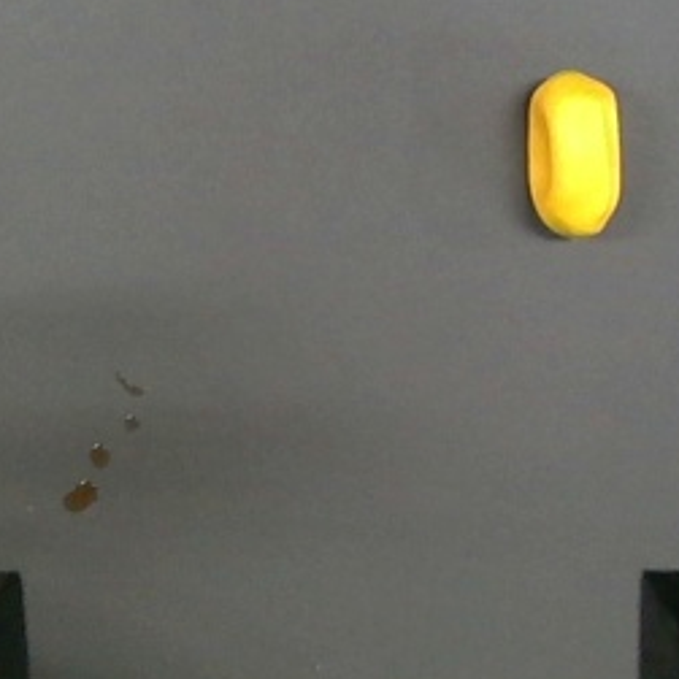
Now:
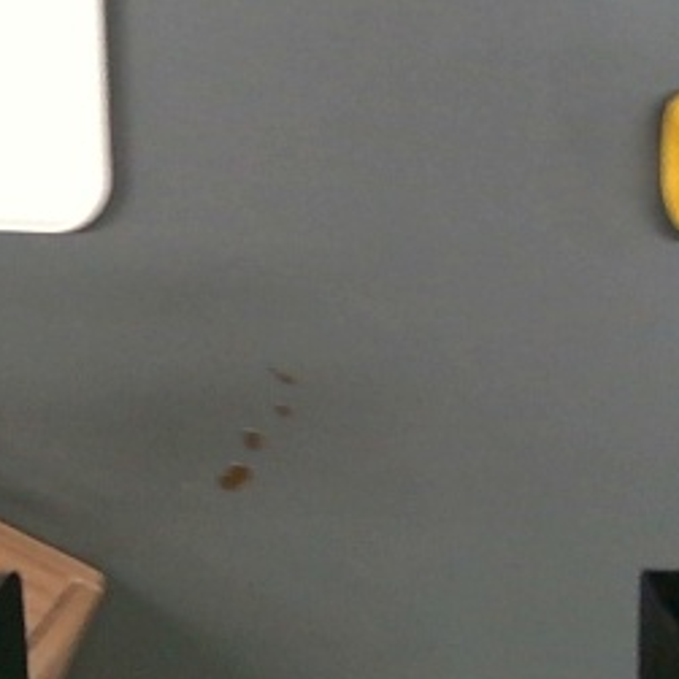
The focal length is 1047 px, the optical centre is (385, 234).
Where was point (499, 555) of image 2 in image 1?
[365, 574]
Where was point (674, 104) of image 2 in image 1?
[538, 93]
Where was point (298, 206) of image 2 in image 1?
[144, 204]
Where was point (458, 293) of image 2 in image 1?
[316, 295]
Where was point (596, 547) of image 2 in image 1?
[467, 562]
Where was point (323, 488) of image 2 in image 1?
[176, 507]
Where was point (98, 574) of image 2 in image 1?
out of view
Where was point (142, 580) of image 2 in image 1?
out of view
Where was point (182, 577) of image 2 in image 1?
[25, 608]
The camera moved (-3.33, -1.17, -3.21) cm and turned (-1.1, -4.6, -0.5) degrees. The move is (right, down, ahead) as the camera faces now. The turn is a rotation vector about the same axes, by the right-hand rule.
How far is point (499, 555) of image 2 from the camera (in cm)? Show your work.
Same point in image 1: (365, 574)
Lens distortion: small
With the camera's turn undone = (365, 574) rotated by (1.1, 4.6, 0.5) degrees = (446, 553)
Shift in x = 446 - 499 = -53 px
Pixels from centre = 446 - 385 = 61 px
Depth = (focal length · move right - pixels from centre · move ahead) / shift = (1047 · (-3.33) - 61 · (-3.21)) / (-53) = (-3486.51 - (-195.81)) / (-53) = -3290.7 / (-53) = 62.1 cm
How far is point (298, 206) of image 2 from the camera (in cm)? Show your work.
Same point in image 1: (144, 204)
Lens distortion: small
With the camera's turn undone = (144, 204) rotated by (1.1, 4.6, 0.5) degrees = (231, 183)
Shift in x = 231 - 298 = -67 px
Pixels from centre = 231 - 385 = -154 px
Depth = (focal length · move right - pixels from centre · move ahead) / shift = (1047 · (-3.33) - (-154) · (-3.21)) / (-67) = (-3486.51 - 494.34) / (-67) = -3980.85 / (-67) = 59.4 cm
